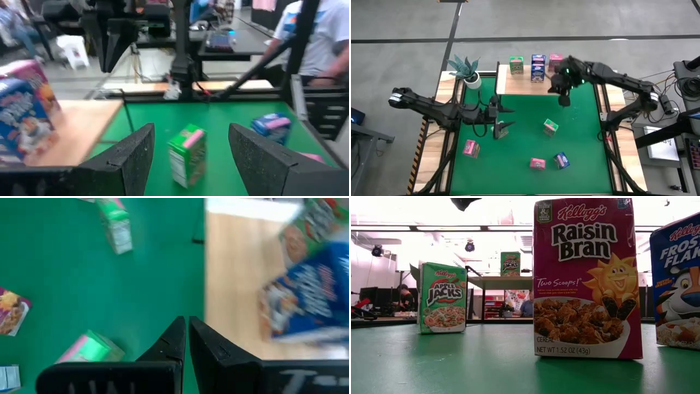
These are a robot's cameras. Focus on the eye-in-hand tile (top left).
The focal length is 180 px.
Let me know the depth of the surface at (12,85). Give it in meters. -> The photo places the surface at (12,85) at a depth of 0.253 m.
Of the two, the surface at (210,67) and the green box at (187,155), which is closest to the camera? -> Of the surface at (210,67) and the green box at (187,155), the lower depth value goes to the green box at (187,155).
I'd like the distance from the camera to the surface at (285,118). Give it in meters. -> The surface at (285,118) has a depth from the camera of 0.369 m.
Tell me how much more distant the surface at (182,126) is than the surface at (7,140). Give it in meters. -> Seen from the camera, the surface at (182,126) lies further off than the surface at (7,140) by about 0.317 m.
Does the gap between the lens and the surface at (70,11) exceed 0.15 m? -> yes
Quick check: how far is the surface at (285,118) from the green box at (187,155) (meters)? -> The surface at (285,118) and the green box at (187,155) are 0.223 m apart.
